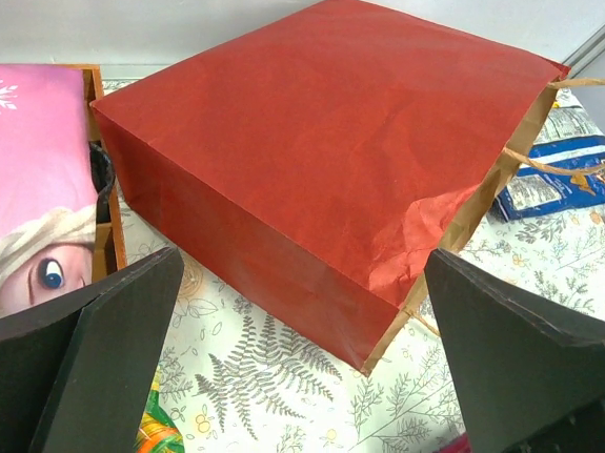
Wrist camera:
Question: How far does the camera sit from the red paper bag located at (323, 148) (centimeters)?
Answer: 27.5 centimeters

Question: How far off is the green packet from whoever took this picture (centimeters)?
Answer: 28.8 centimeters

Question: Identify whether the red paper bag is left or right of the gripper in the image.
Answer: Right

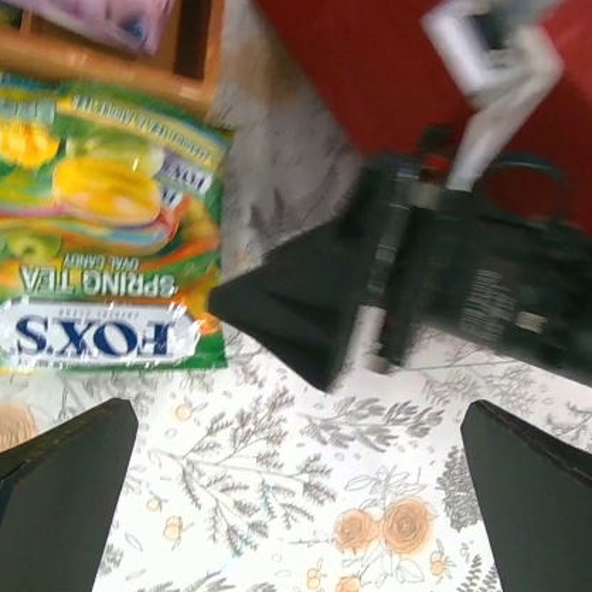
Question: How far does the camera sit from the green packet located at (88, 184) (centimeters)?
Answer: 27.3 centimeters

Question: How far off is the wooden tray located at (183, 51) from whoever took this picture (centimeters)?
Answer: 31.0 centimeters

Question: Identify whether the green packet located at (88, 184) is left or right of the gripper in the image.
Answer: Left

